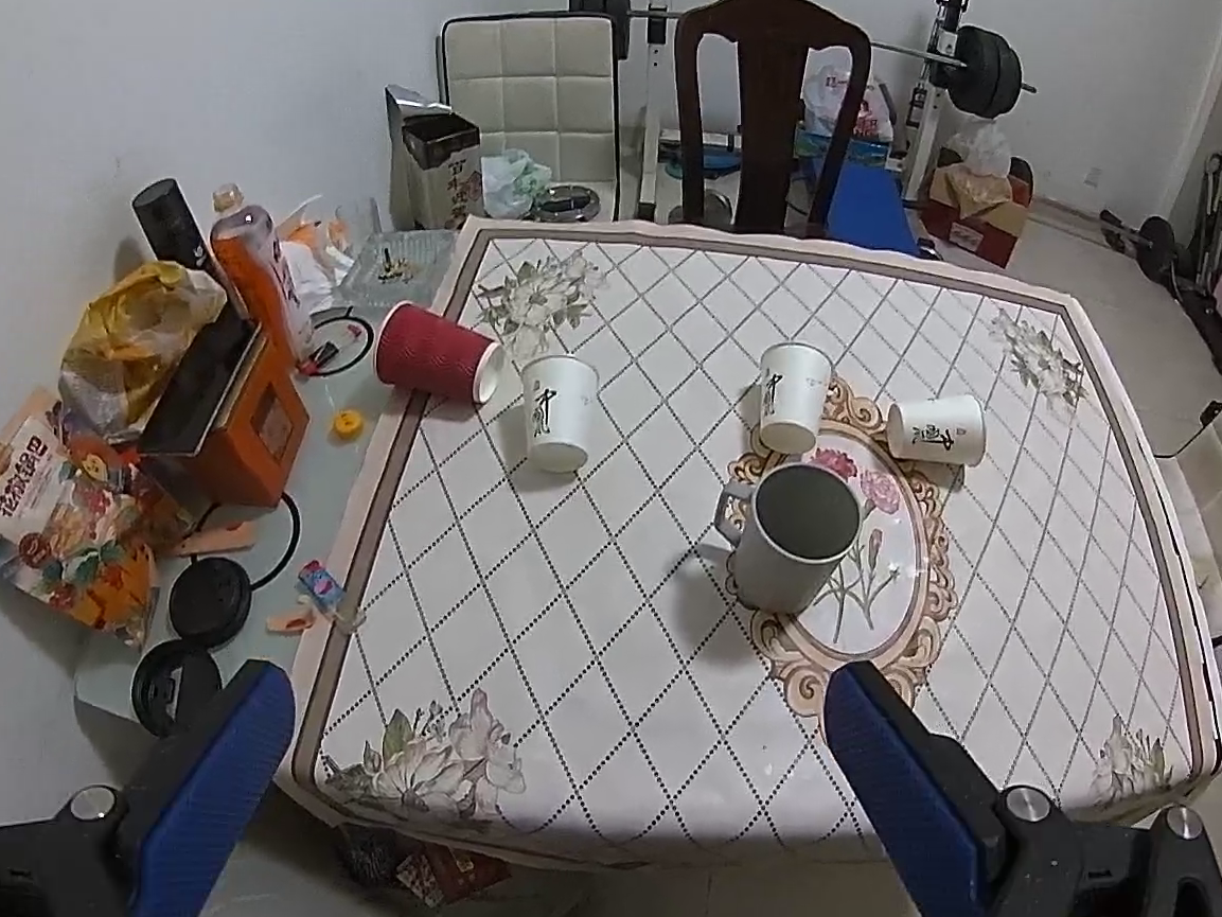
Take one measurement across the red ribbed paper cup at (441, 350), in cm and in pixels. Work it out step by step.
True span ~ 7.6 cm
Opposite edges: (426, 396), (451, 321)
Span in the image = sqrt((451 - 426)**2 + (396 - 321)**2) = 79 px
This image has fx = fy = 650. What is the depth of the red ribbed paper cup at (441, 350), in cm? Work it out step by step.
Depth = focal length * true span / span in the image = 650 * 7.6 / 79 = 62.5 cm
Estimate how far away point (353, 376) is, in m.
0.676
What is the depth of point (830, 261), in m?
0.747
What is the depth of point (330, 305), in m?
0.735
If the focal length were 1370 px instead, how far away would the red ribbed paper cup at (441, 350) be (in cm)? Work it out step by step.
Depth = focal length * true span / span in the image = 1370 * 7.6 / 79 = 131.8 cm
